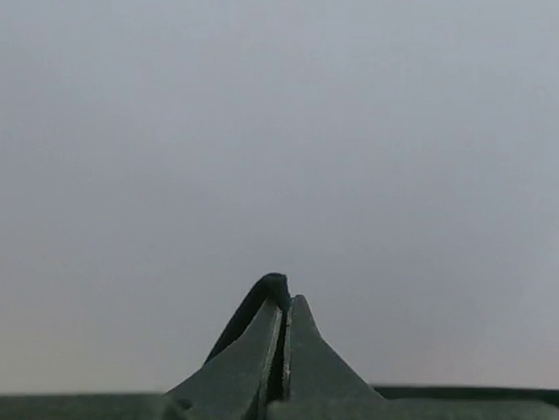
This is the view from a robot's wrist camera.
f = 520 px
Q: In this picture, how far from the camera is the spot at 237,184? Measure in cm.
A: Roughly 42.5cm
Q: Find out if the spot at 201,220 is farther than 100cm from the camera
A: No
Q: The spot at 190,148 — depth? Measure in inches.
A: Roughly 15.8in
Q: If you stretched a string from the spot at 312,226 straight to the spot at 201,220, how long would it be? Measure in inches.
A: Roughly 3.8in
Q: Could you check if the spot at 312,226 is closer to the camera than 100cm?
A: Yes
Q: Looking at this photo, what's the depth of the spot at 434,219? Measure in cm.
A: Roughly 48.2cm
